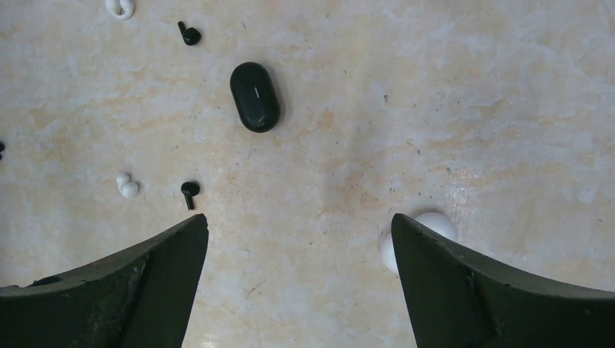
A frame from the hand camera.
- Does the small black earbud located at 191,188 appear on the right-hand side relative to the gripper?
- No
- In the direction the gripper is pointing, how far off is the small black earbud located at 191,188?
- 12.1 centimeters
